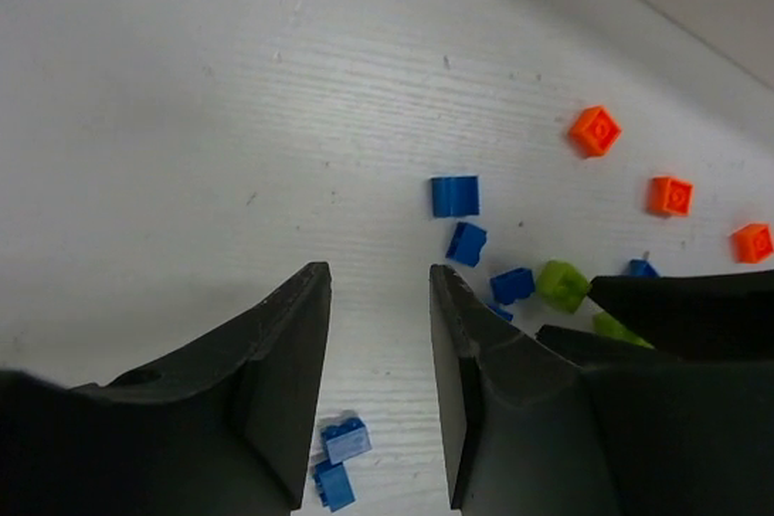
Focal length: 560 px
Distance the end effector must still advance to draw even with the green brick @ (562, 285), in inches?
1.5 in

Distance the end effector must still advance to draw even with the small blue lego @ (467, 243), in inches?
1.8 in

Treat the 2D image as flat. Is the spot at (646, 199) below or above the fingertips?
Above

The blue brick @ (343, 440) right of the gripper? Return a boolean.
False

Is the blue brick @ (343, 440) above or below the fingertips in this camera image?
Below

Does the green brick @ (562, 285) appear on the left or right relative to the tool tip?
Right

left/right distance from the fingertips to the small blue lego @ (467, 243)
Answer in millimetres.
29 mm to the right

